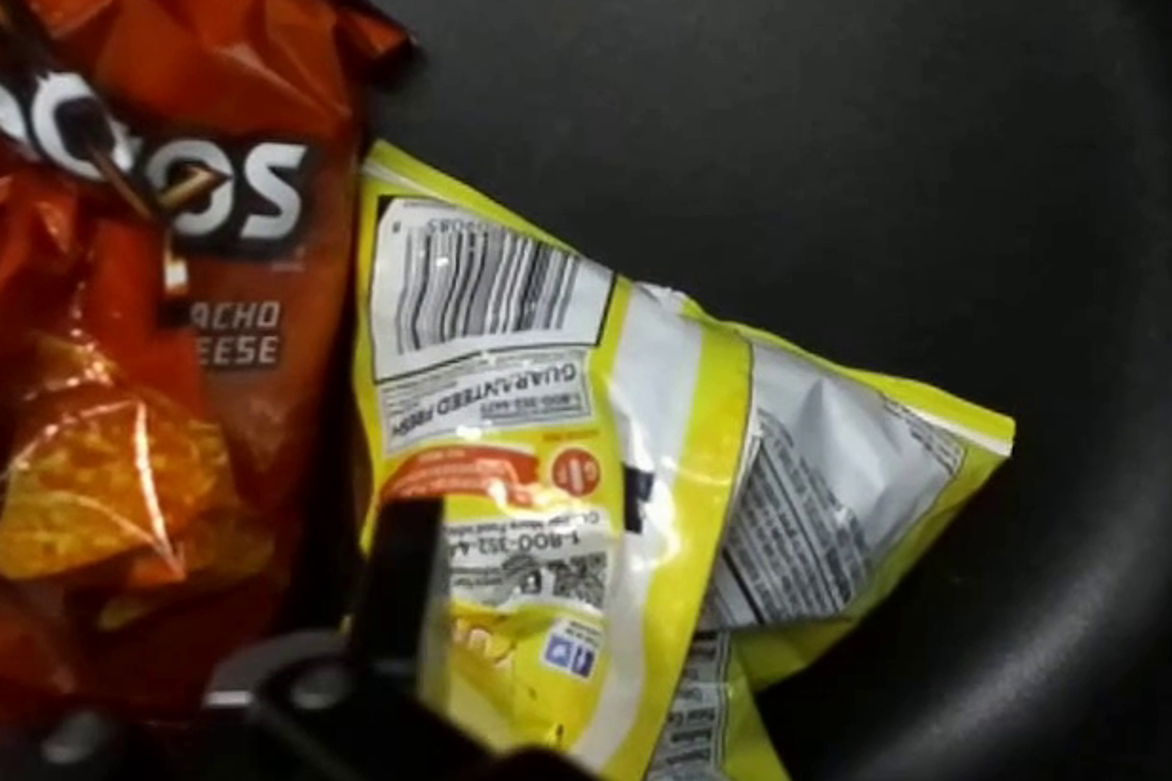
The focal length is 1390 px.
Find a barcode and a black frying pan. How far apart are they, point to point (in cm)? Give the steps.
Barcode: at (485, 287), depth ≈ 23.2 cm
Black frying pan: at (967, 31), depth ≈ 25.9 cm
Offset across the image ≈ 10.2 cm
Depth offset = 25.9 − 23.2 = 2.7 cm
Straight-line distance = √(offset across the image² + depth offset²) = √(10.2² + 2.7²) = 10.6 cm
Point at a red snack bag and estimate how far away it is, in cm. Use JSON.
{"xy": [63, 69], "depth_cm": 19.2}
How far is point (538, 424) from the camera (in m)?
0.22
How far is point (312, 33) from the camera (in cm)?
22.8
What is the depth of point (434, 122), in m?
0.26
